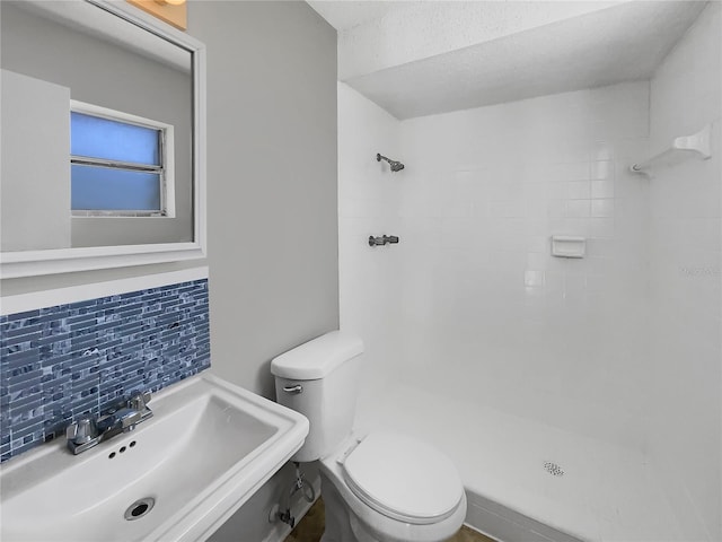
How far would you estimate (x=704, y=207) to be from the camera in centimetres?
121

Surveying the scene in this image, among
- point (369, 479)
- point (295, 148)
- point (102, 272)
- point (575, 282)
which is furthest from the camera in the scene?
point (575, 282)

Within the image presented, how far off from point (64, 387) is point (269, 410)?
1.61 ft

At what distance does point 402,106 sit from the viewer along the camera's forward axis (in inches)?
85.4

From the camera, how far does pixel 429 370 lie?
248 centimetres

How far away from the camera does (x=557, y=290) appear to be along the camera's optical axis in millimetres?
2021

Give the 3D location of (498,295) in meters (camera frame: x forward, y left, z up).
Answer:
(2.20, -0.88, -0.16)

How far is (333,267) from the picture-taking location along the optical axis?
179 cm

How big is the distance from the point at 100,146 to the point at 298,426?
87 centimetres

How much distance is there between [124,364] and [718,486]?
188 cm

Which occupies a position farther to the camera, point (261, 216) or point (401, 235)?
point (401, 235)

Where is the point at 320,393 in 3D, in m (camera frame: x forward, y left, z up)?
(1.31, 0.15, -0.47)

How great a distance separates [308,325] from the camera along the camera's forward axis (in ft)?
5.32

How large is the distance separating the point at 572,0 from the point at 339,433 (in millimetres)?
1852

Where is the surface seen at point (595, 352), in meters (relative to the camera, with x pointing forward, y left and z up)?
(1.95, -1.33, -0.47)

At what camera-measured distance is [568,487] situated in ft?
5.20

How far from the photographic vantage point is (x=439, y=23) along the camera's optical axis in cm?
150

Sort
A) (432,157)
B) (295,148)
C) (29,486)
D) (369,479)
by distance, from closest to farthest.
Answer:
(29,486)
(369,479)
(295,148)
(432,157)

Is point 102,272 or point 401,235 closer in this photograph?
point 102,272

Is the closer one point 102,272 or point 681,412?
point 102,272

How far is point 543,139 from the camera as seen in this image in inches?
79.3

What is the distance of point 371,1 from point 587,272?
1.77m

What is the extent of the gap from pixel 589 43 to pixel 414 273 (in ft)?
5.05
